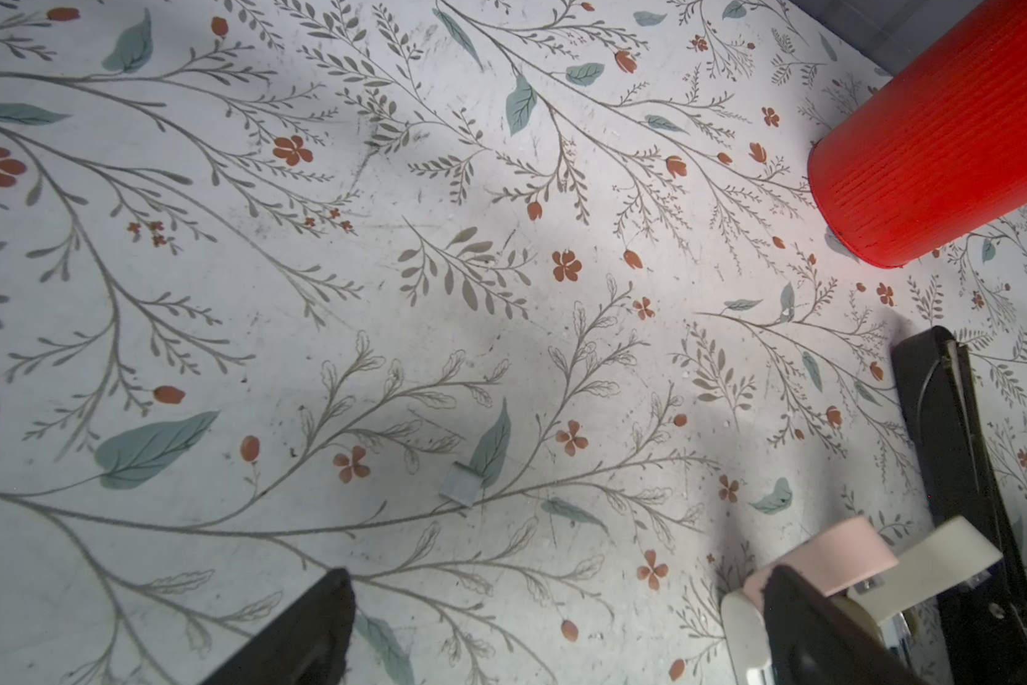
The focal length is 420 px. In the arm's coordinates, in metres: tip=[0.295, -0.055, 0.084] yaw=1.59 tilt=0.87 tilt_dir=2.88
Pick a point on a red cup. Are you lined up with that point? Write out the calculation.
Red cup: pixel (1021, 104)
Where the gripper would land if lowered straight down: (492, 563)
Offset right in the image ≈ 0.225 m
Offset up in the image ≈ 0.189 m
Image right, in the arm's axes = (cos(yaw), sin(yaw)) = (cos(1.59), sin(1.59)) = (-0.019, 1.000)
Image up, in the arm's axes = (-sin(yaw), cos(yaw)) = (-1.000, -0.019)
Move = offset right × image right + offset up × image up = 0.225 × (-0.019, 1.000) + 0.189 × (-1.000, -0.019) = (-0.193, 0.221) m
Target = tip + move = (0.295, -0.055) + (-0.193, 0.221) = (0.102, 0.166) m
Length of the move = √((-0.193)² + 0.221²) = 0.293 m
Lined up (within 0.02 m)? 0.293 ≥ 0.02, so no
